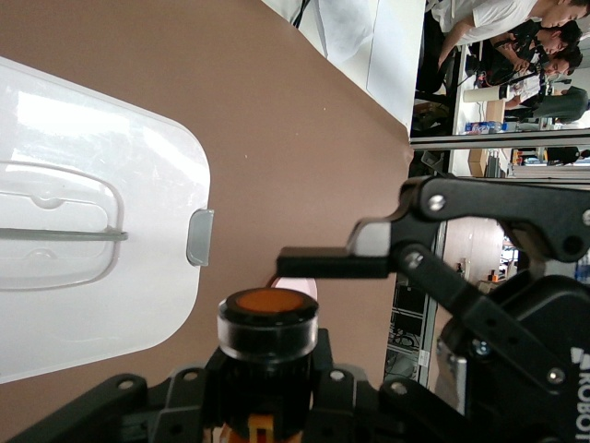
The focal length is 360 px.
Q: I need to know if the orange switch near [267, 317] is closer than 0.2 m to the camera. Answer yes or no.
A: Yes
Q: Camera distance of pixel [303, 26]? Reply in plain English.
A: 0.761 m, roughly.
Q: Is pixel [202, 360] less than 0.3 m out from the lens? Answer yes or no.
A: No
Q: I'd like to know which is nearer the camera: pixel [264, 231] or pixel [147, 166]. Reply in plain English.
A: That would be pixel [147, 166].
Q: If I drew a straight line from pixel [78, 411] to the orange switch near [267, 317], how long would it be? Reply in plain English.
A: The distance is about 0.058 m.
Q: Straight-line distance, pixel [202, 360] to pixel [96, 165]? Reply in plain English.
A: 0.426 m
Q: From where the camera stands, is pixel [78, 411] or pixel [96, 165] closer? Reply in plain English.
A: Pixel [78, 411] is closest.
Q: Are the camera and pixel [93, 426] separated by more than 0.16 m? Answer yes or no.
A: No
